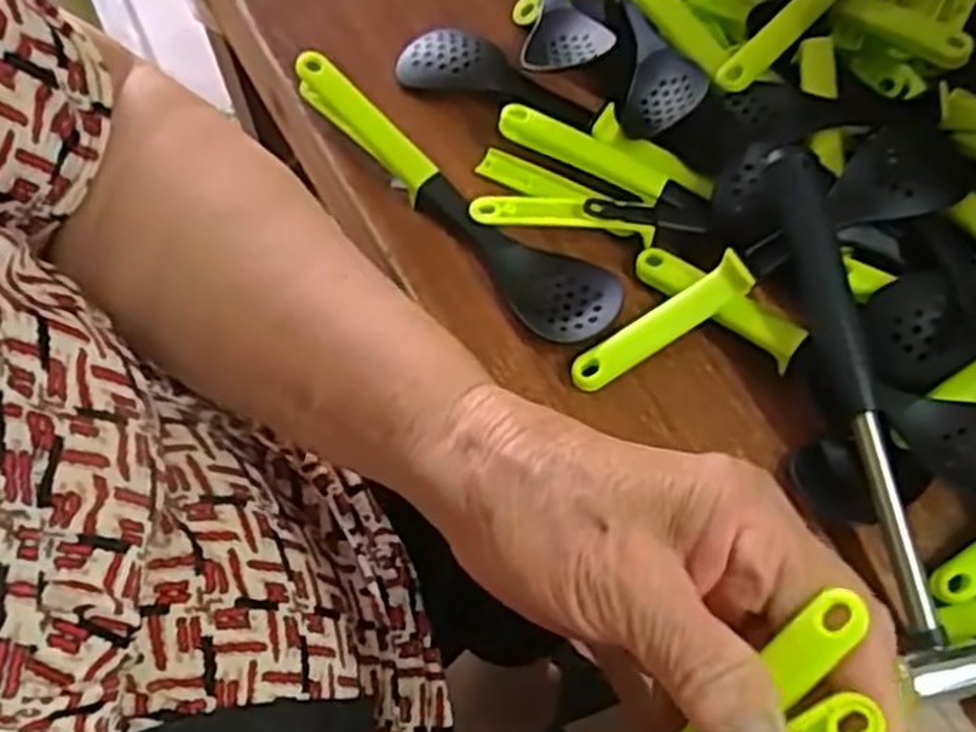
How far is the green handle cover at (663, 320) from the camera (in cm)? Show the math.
Edges: (576, 388), (747, 265)
Physical span ~ 8.3 cm
Span in the image = sqrt((747 - 576)**2 + (388 - 265)**2) = 211 px
Focal length ~ 860 px
Distance from the camera = focal length * physical span / span in the image = 860 * 8.3 / 211 = 33.8 cm
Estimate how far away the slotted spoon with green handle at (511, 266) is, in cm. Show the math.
Edges: (297, 90), (612, 328)
Physical span ~ 16.5 cm
Span in the image = sqrt((612 - 297)**2 + (328 - 90)**2) = 395 px
Distance from the camera = focal length * physical span / span in the image = 860 * 16.5 / 395 = 35.9 cm
